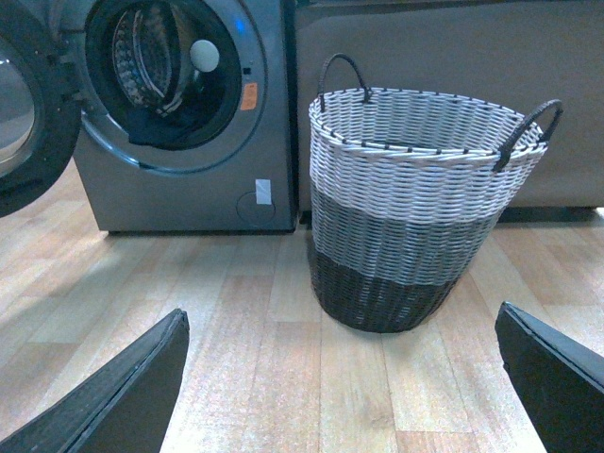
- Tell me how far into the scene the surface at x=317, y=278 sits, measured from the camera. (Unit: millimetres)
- around 869 mm
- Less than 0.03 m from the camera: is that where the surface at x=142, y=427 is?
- no
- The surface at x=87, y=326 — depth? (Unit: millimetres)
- around 855 mm
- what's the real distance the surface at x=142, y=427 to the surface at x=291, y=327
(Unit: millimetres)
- around 780 mm
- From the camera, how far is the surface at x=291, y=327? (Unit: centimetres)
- around 83.8 cm
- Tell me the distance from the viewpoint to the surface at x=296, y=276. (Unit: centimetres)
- around 96.6 cm
